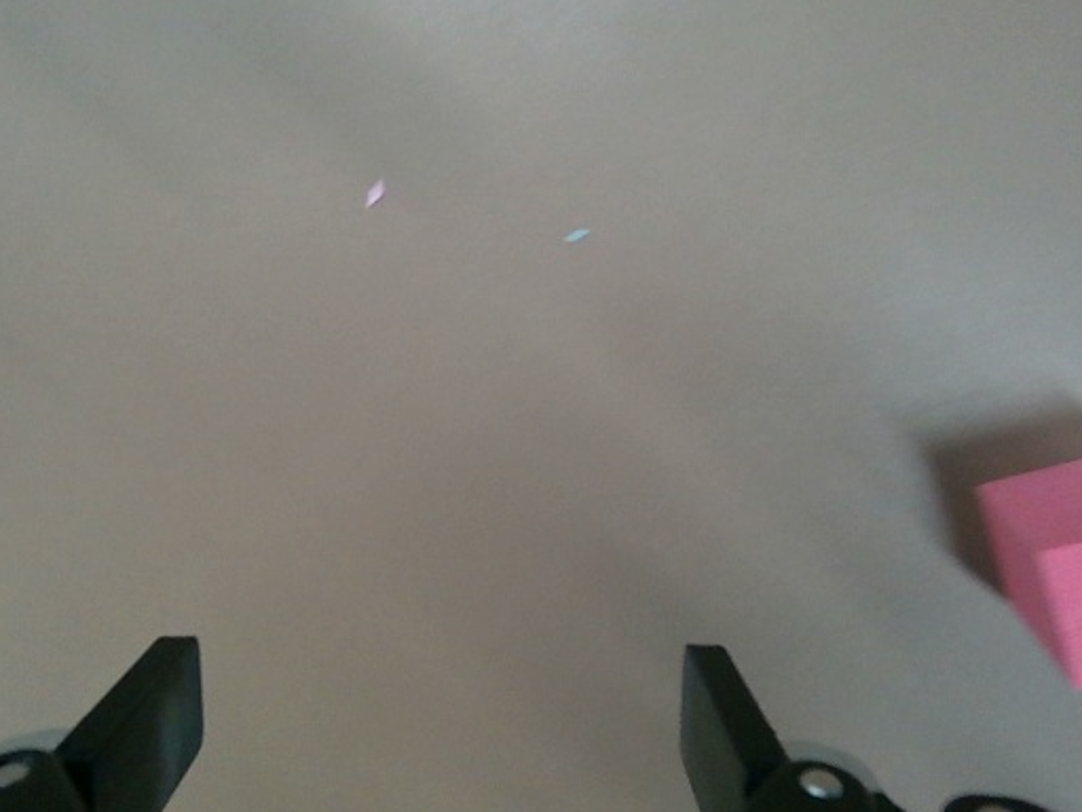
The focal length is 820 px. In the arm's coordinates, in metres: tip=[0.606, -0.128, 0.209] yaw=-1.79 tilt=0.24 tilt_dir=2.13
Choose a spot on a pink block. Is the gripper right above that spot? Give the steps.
Pink block: at (1076, 529)
Spot straight below the gripper: (554, 391)
Offset right in the image ~ 0.194 m
Offset up in the image ~ -0.031 m
Image right, in the arm's axes = (cos(yaw), sin(yaw)) = (cos(-1.79), sin(-1.79)) = (-0.217, -0.976)
Image up, in the arm's axes = (-sin(yaw), cos(yaw)) = (0.976, -0.217)
Move = offset right * image right + offset up * image up = 0.194 * (-0.217, -0.976) + (-0.031) * (0.976, -0.217) = (-0.072, -0.183) m
New position = tip + move = (0.606, -0.128) + (-0.072, -0.183) = (0.534, -0.311) m
Length of the move = sqrt((-0.072)**2 + (-0.183)**2) = 0.197 m
Lined up (within 0.02 m)? 0.197 >= 0.02, so no
